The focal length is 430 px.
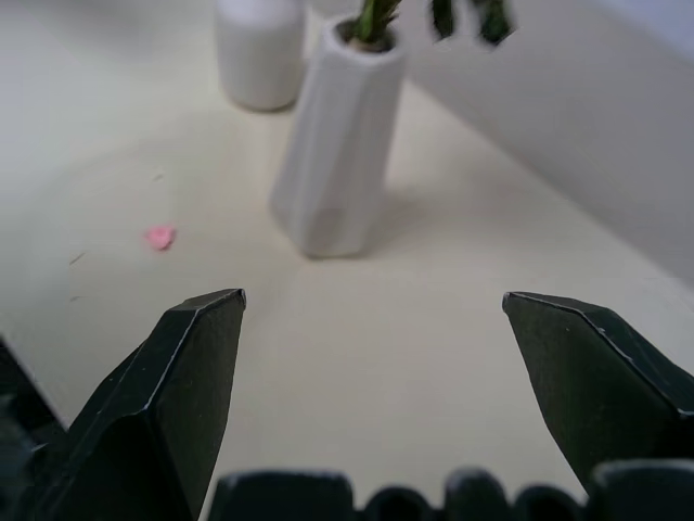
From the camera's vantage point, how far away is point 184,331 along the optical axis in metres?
0.069

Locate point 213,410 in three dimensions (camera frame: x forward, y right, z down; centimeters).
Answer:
(7.8, -2.4, 2.8)

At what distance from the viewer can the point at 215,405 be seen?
8.0cm

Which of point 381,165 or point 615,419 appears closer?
point 615,419

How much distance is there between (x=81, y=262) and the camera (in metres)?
0.278

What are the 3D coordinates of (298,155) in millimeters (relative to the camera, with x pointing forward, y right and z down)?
(255, -27, -62)

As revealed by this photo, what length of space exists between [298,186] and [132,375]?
21.6 centimetres

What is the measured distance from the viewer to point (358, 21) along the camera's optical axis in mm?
207

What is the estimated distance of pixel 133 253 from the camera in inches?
11.33

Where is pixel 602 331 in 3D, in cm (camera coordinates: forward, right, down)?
(7.0, 4.3, 1.2)

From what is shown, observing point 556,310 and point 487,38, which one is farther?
point 487,38

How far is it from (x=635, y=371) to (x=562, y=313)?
0.018 meters

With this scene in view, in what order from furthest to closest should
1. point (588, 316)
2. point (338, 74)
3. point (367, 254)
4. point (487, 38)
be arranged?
point (367, 254)
point (338, 74)
point (487, 38)
point (588, 316)

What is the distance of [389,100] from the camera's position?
0.221m

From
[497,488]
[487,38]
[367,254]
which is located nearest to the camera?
[497,488]

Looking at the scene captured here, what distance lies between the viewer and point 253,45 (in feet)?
1.052

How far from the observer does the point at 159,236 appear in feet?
0.980

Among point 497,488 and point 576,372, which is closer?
point 497,488

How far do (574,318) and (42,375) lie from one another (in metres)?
0.274

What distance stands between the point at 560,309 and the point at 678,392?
0.94 inches

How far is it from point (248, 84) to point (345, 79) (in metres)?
0.167

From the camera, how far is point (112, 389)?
60 millimetres
